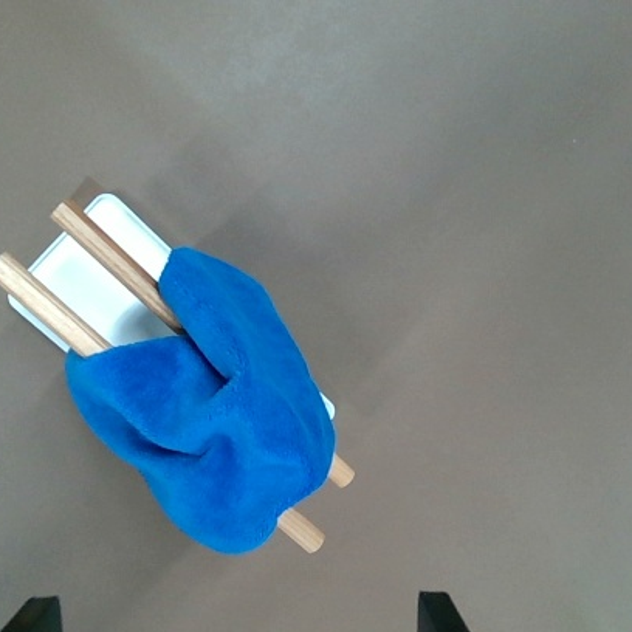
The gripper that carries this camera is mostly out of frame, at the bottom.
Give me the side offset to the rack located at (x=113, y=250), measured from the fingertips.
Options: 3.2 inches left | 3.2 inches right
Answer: 3.2 inches left
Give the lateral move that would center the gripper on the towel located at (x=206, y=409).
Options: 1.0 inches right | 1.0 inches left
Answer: 1.0 inches left
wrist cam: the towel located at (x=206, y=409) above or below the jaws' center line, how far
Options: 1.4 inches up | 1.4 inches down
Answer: 1.4 inches up
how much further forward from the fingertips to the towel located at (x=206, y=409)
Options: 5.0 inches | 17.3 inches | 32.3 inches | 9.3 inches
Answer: 5.0 inches
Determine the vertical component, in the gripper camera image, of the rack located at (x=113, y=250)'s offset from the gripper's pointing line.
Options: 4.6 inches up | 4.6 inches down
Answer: 4.6 inches up
